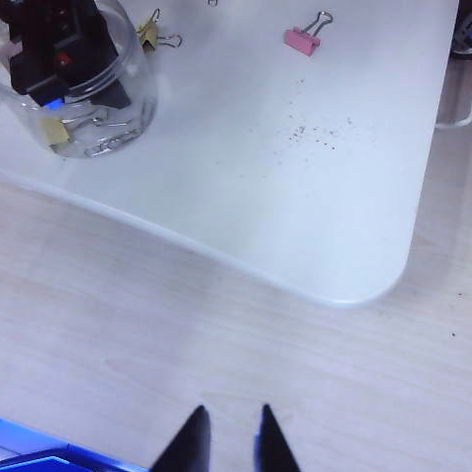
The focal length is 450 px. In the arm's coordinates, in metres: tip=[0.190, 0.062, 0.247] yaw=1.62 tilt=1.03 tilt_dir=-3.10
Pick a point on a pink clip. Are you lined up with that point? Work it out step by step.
Pink clip: at (304, 38)
Going straight down, the gripper lands at: (261, 451)
Offset right in the picture ≈ 0.025 m
Offset up in the picture ≈ 0.303 m
Picture right, in the arm's axes = (cos(yaw), sin(yaw)) = (cos(1.62), sin(1.62)) = (-0.049, 0.999)
Picture up, in the arm's axes = (-sin(yaw), cos(yaw)) = (-0.999, -0.049)
Move = offset right × picture right + offset up × picture up = 0.025 × (-0.049, 0.999) + 0.303 × (-0.999, -0.049) = (-0.304, 0.010) m
New position = tip + move = (0.190, 0.062) + (-0.304, 0.010) = (-0.114, 0.072) m
Length of the move = √((-0.304)² + 0.010²) = 0.304 m
Lined up (within 0.02 m)? 0.304 ≥ 0.02, so no
